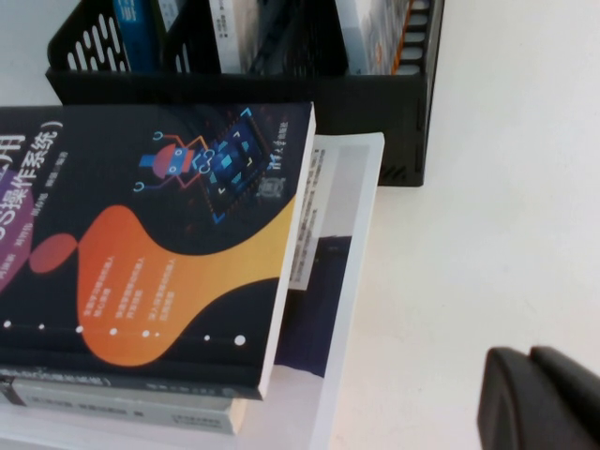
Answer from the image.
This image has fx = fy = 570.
Q: Estimate how far from the lens point 491,193 is.
A: around 0.370m
Q: What is the distance between the camera and point 62,183?
A: around 0.312m
Q: Need depth of the navy book at 151,234 from the camera.
A: around 0.282m
Q: Find the depth of point 305,412.
A: around 0.254m
